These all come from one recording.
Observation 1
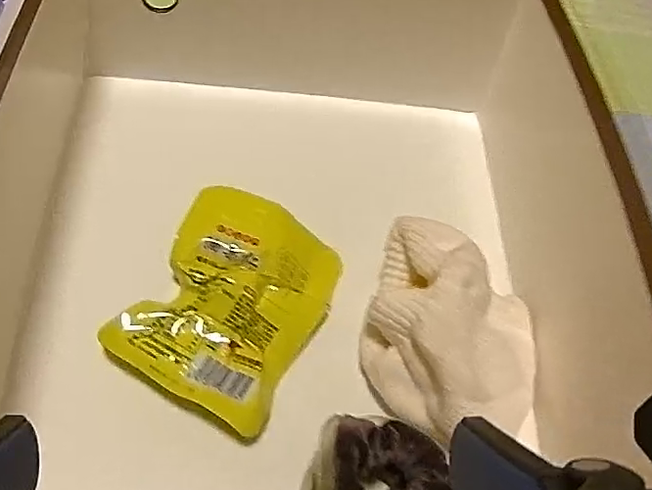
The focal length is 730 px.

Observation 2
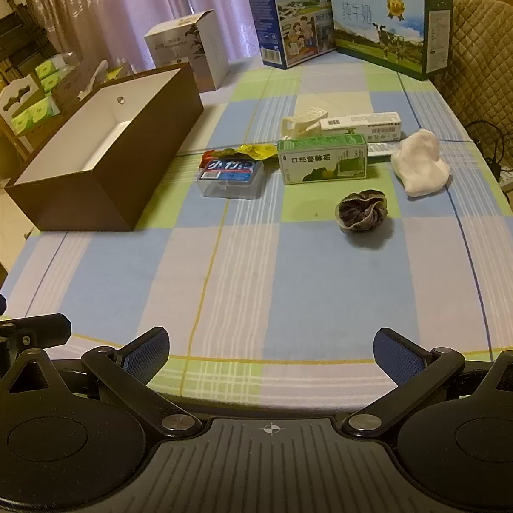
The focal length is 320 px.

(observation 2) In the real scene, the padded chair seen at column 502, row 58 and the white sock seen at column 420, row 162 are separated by 64.6 centimetres, point to point.
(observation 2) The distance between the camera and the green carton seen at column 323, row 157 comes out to 38.9 centimetres.
